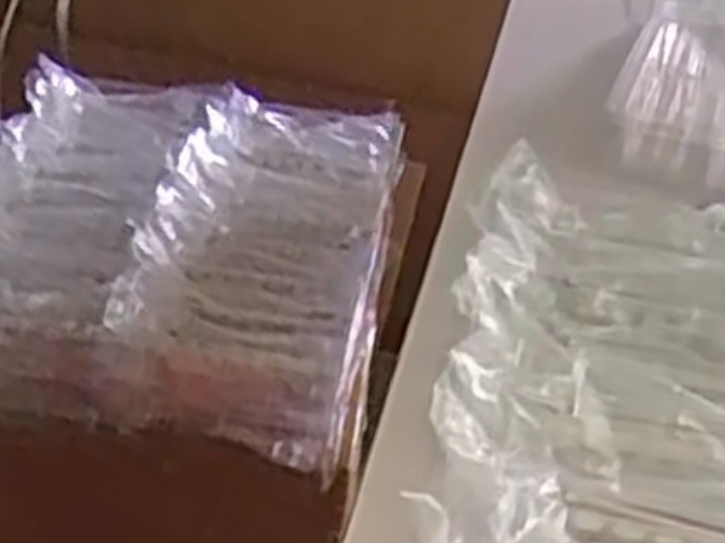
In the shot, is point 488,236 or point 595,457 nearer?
point 595,457

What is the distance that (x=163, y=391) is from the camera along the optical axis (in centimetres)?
87.5

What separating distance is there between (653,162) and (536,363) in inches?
11.60

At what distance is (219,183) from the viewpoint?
1.05 m

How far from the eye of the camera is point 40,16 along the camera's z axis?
5.787 ft

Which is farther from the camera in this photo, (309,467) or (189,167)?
(189,167)

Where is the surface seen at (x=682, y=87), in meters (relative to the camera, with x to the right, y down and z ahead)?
(0.207, -0.119, 0.821)

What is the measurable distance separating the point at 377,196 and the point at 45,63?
0.34 m

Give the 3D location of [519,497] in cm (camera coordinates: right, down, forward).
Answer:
(5.4, 7.8, 44.6)

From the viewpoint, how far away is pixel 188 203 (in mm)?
1006

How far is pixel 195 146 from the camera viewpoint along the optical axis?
107.0 cm

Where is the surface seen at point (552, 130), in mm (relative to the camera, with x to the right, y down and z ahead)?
(124, -92, 826)

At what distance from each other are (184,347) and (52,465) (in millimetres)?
138

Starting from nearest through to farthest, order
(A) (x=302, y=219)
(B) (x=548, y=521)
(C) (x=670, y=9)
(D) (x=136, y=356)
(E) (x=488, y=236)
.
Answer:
1. (B) (x=548, y=521)
2. (E) (x=488, y=236)
3. (C) (x=670, y=9)
4. (D) (x=136, y=356)
5. (A) (x=302, y=219)

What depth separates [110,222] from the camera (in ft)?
3.14

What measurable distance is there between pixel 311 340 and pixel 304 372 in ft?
0.08

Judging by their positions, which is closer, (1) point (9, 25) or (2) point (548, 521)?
(2) point (548, 521)

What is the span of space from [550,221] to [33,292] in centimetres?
39.5

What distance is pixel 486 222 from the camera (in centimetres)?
61.1

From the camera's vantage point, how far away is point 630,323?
1.906 feet

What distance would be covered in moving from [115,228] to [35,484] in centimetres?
19.5

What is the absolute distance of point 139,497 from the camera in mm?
902

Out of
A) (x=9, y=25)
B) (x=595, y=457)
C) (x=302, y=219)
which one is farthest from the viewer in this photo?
(x=9, y=25)
